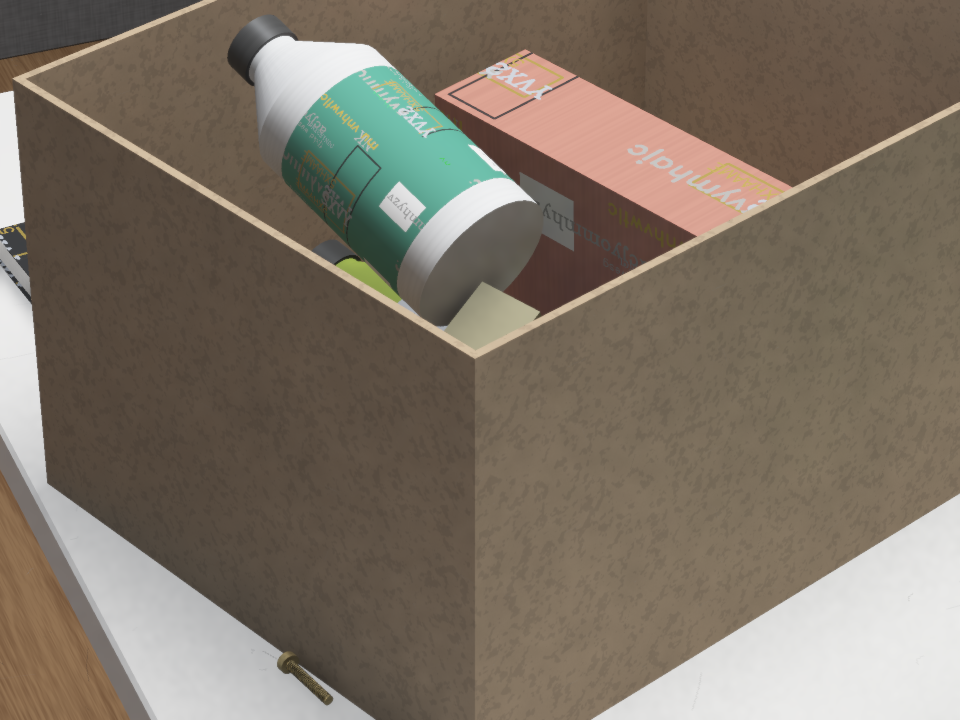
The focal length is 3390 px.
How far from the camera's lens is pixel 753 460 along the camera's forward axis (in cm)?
147.2

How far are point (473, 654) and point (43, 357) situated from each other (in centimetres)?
29.3

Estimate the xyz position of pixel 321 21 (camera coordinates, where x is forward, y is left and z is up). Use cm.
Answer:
(160.4, 7.5, 16.0)

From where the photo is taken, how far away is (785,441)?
1483 millimetres

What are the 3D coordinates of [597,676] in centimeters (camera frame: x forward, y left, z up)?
(145.8, -5.1, -13.6)

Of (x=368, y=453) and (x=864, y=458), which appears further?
(x=864, y=458)

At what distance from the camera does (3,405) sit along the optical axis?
1.666 metres

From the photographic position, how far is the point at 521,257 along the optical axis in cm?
146.0

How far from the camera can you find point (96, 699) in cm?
286.4

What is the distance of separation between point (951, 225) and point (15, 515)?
171.1cm

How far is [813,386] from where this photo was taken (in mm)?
1480

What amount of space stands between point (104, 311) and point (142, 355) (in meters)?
0.028

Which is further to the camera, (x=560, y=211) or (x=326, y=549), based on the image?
(x=560, y=211)

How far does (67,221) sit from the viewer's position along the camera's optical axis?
4.926 feet

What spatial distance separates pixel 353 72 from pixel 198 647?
26.8cm

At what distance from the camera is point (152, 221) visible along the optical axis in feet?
4.748

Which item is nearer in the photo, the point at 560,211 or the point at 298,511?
the point at 298,511
